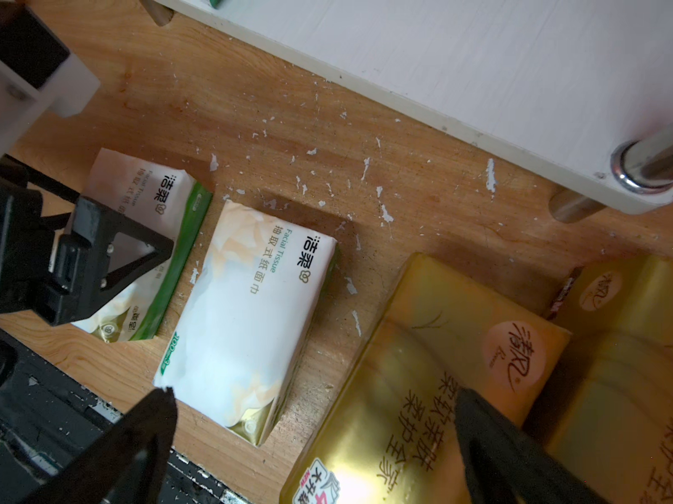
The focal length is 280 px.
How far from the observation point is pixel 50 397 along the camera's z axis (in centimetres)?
25.3

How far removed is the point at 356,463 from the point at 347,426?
0.050 ft

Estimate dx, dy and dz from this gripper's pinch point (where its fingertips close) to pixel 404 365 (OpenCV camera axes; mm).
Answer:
(41, 6, 55)

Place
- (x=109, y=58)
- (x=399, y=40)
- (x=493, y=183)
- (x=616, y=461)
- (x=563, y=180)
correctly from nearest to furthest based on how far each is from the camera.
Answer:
(x=616, y=461)
(x=563, y=180)
(x=399, y=40)
(x=493, y=183)
(x=109, y=58)

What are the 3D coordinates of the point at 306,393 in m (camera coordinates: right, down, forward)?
(-0.025, 0.105, 0.227)

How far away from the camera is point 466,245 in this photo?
0.769 ft

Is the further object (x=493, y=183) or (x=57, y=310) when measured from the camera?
(x=493, y=183)

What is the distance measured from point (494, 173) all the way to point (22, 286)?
1.101 ft

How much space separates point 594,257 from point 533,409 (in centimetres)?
12.6

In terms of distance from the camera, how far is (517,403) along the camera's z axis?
144 millimetres

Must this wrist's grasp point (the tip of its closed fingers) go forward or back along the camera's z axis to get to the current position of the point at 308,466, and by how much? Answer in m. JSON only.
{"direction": "forward", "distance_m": 0.056}

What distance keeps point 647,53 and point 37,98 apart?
0.361 metres

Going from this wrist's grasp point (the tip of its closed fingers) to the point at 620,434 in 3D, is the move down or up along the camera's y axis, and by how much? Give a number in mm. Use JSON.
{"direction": "down", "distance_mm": 28}

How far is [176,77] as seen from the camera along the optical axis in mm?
310

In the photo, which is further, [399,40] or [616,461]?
[399,40]

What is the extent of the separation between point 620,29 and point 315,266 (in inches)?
9.39

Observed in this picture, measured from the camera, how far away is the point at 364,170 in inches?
10.18

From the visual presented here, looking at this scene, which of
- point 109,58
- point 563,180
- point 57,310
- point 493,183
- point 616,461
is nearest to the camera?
point 616,461

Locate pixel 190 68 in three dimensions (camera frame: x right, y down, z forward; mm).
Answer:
(-168, -196, 310)

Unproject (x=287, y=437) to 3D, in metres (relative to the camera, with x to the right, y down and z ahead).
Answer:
(-0.039, 0.135, 0.222)

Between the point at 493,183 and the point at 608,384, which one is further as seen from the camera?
the point at 493,183

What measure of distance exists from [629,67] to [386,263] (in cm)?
18.6

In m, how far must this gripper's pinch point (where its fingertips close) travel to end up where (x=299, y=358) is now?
0.115

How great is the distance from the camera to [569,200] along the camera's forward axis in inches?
8.33

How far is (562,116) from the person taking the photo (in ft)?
0.587

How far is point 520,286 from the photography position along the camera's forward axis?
22.3 cm

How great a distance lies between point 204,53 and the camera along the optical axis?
0.311m
